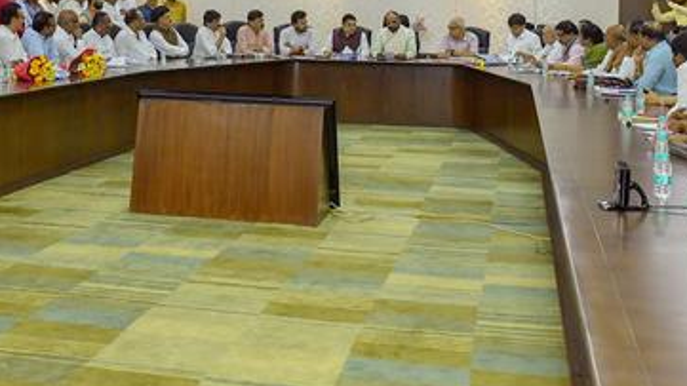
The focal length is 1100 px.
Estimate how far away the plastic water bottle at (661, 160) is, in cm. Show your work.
Edges: (662, 116), (661, 204)
Actual size ≈ 31.4 cm
Size in the image = sqrt((662 - 661)^2 + (204 - 116)^2) = 88 px
Depth = focal length * actual size / size in the image = 1100 * 31.4 / 88 = 392.5 cm
